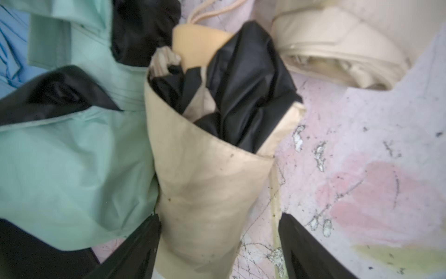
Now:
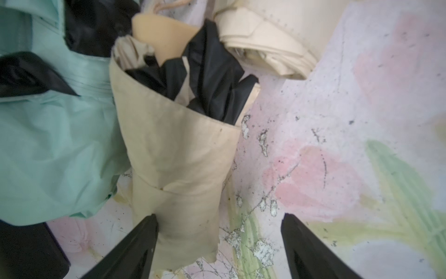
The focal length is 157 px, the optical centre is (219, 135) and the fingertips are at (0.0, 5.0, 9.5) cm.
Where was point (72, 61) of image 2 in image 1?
[116, 73]
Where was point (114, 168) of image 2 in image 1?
[157, 189]
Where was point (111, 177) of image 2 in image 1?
[155, 199]
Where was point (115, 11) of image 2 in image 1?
[160, 12]
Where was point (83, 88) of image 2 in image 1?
[126, 102]
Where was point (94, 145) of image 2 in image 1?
[141, 163]
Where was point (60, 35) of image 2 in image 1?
[106, 46]
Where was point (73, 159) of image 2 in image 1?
[120, 181]
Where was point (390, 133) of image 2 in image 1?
out of view
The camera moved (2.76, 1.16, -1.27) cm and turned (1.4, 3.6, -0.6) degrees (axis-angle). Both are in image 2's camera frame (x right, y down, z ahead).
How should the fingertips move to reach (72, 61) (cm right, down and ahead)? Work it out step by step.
Same point in image 1: (116, 73)
Lens distortion: small
With the camera's turn undone = (116, 73) rotated by (-1.4, -3.6, 0.6) degrees = (103, 74)
Shift in x = 103 - 72 = 31 px
Pixels from centre = 103 - 219 = -116 px
Depth = (focal length * move right - pixels from centre * move ahead) / shift = (157 * 2.76 - (-116) * (-1.27)) / 31 = (433.32 - 147.32) / 31 = 286 / 31 = 9.2 cm
Right of the camera: about -8.7 cm
Down from the camera: about -4.1 cm
From the fingertips = (right, down, depth) - fingertips = (-8.7, -4.1, 9.2) - (0.0, 5.0, 9.5) = (-8.7, -9.1, -0.3) cm
Between the fingers? no
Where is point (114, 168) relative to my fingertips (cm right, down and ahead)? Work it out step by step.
Same point in image 1: (157, 189)
Lens distortion: small
With the camera's turn undone = (157, 189) rotated by (-1.4, -3.6, 0.6) degrees = (144, 194)
Shift in x = 144 - 114 = 30 px
Pixels from centre = 144 - 219 = -75 px
Depth = (focal length * move right - pixels from centre * move ahead) / shift = (157 * 2.76 - (-75) * (-1.27)) / 30 = (433.32 - 95.25) / 30 = 338.07 / 30 = 11.3 cm
Right of the camera: about -7.6 cm
Down from the camera: about 2.2 cm
From the fingertips = (right, down, depth) - fingertips = (-7.6, 2.2, 11.3) - (0.0, 5.0, 9.5) = (-7.6, -2.8, 1.8) cm
Between the fingers? no
